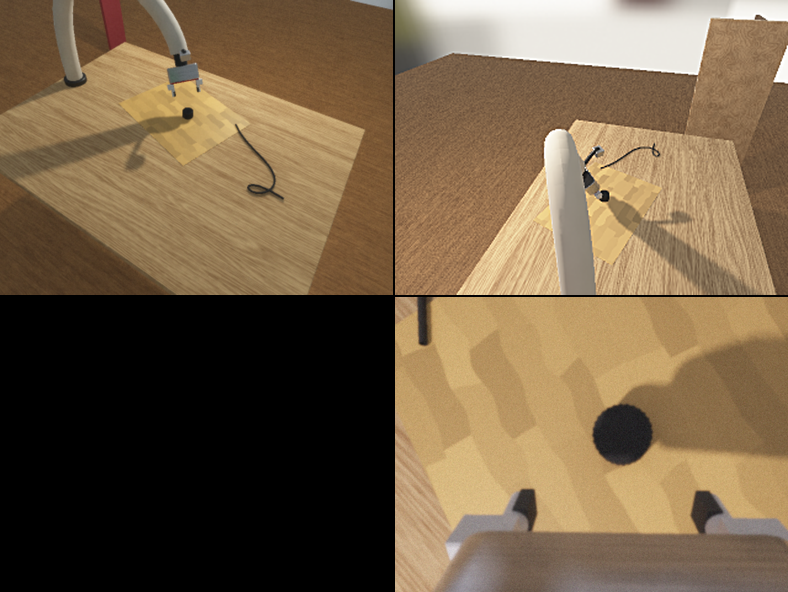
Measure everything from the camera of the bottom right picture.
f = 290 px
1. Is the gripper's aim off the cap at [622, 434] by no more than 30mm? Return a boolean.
True
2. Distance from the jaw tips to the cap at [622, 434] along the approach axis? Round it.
Moving straight along its axis, the tool tip reaches the level of the cap at [622, 434] after 0.06m.
